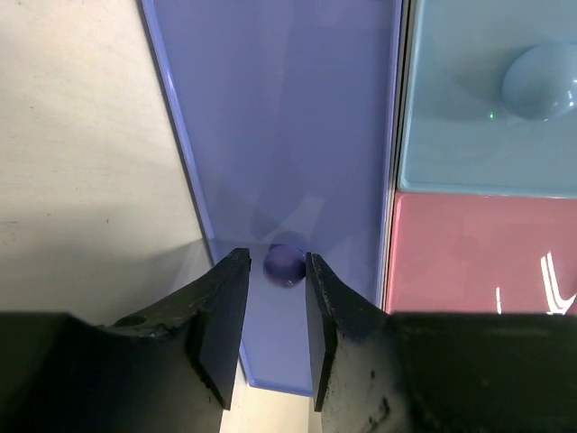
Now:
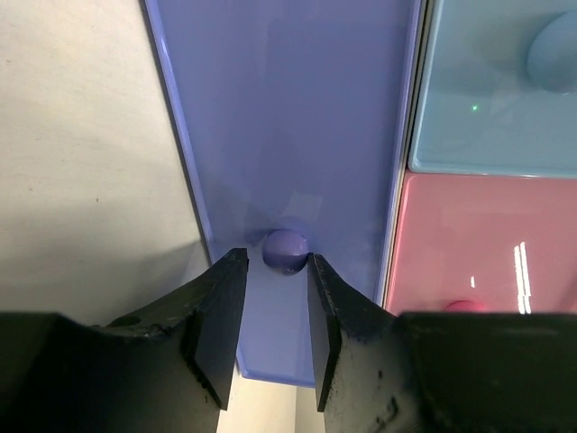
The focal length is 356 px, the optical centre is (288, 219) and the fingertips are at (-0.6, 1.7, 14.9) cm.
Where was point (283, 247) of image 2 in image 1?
[284, 260]
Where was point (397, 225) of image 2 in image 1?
[391, 239]
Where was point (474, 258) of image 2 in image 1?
[475, 272]
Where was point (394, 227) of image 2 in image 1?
[388, 239]
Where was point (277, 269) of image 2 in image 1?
[278, 282]
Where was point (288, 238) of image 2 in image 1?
[289, 252]
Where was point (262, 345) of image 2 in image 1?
[267, 356]
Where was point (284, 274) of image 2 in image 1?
[285, 287]
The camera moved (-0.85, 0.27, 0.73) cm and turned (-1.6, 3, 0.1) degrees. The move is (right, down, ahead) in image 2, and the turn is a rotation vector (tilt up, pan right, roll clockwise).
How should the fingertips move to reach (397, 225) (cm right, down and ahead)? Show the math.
Match in image 1: (391, 239)
Lens distortion: small
With the camera's turn undone = (391, 239) rotated by (1.6, -3, -0.1) degrees = (371, 229)
Shift in x = 371 - 397 = -26 px
Pixels from centre = 371 - 288 = 83 px
Depth = (focal length × move right - pixels from centre × move ahead) / shift = (356 × (-0.85) - 83 × 0.73) / (-26) = (-302.6 - 60.59) / (-26) = -363.19 / (-26) = 14.0 cm
Right of the camera = (x - centre x) × depth / focal length = (397 - 288) × 14.0 / 356 = 4.3 cm
Down from the camera = (y - centre y) × depth / focal length = (225 - 219) × 14.0 / 356 = 0.2 cm
From the fingertips = (right, down, depth) - fingertips = (4.3, 0.2, 14.0) - (-0.6, 1.7, 14.9) = (4.9, -1.5, -0.9) cm
Between the fingers? maybe
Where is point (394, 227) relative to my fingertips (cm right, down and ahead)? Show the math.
Match in image 1: (388, 239)
Lens distortion: small
With the camera's turn undone = (388, 239) rotated by (1.6, -3, -0.1) degrees = (368, 229)
Shift in x = 368 - 394 = -26 px
Pixels from centre = 368 - 288 = 80 px
Depth = (focal length × move right - pixels from centre × move ahead) / shift = (356 × (-0.85) - 80 × 0.73) / (-26) = (-302.6 - 58.4) / (-26) = -361 / (-26) = 13.9 cm
Right of the camera = (x - centre x) × depth / focal length = (394 - 288) × 13.9 / 356 = 4.1 cm
Down from the camera = (y - centre y) × depth / focal length = (227 - 219) × 13.9 / 356 = 0.3 cm
From the fingertips = (right, down, depth) - fingertips = (4.1, 0.3, 13.9) - (-0.6, 1.7, 14.9) = (4.7, -1.4, -1.0) cm
Between the fingers? maybe
